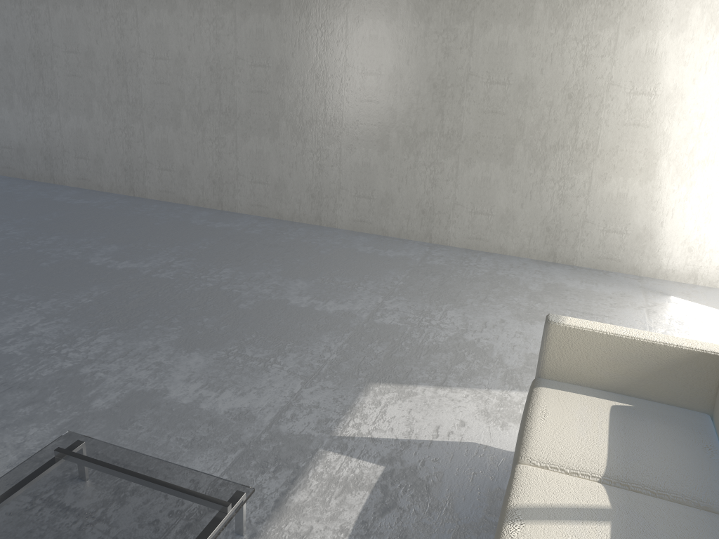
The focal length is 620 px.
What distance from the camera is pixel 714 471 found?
6.02 feet

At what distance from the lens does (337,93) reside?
5.09 meters

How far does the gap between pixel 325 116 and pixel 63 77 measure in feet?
9.03

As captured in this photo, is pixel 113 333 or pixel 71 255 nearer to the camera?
pixel 113 333

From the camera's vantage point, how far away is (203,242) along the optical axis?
486 cm

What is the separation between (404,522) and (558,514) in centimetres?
64

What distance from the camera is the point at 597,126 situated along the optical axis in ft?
14.7

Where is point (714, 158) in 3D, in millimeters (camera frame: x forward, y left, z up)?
(4293, -2447, 762)

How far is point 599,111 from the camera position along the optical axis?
4454 millimetres

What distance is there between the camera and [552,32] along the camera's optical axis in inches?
174

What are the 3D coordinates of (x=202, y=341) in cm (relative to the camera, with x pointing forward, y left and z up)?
(327, 82, -38)

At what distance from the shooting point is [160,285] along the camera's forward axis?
396 cm

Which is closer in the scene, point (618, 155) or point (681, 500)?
point (681, 500)

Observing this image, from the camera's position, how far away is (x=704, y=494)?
174 cm

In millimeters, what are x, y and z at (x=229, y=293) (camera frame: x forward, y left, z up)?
(3903, 816, -152)

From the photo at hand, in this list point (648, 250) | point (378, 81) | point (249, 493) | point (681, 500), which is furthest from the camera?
point (378, 81)

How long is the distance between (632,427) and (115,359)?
2306 millimetres

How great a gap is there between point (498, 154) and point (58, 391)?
346 centimetres

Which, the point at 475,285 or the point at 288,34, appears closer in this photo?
the point at 475,285

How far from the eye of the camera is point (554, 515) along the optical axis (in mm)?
1616

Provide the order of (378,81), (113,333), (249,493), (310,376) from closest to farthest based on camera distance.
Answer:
(249,493) → (310,376) → (113,333) → (378,81)

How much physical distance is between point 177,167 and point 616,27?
3870mm

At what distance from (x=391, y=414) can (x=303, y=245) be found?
8.02ft
